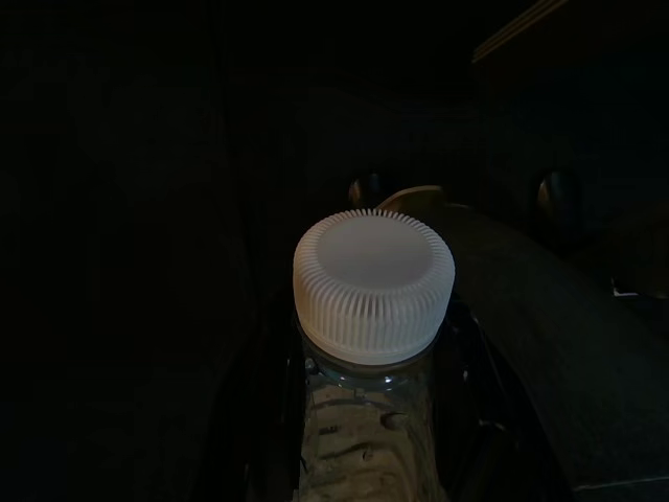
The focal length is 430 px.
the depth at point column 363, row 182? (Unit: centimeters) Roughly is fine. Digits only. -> 59
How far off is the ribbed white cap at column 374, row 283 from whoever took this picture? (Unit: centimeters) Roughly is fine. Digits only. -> 7
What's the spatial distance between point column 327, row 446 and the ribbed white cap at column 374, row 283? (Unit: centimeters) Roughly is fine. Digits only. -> 4
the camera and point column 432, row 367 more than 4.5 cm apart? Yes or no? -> Yes.
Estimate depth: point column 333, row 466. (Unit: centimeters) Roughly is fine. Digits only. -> 9
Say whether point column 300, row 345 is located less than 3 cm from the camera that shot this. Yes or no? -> No.
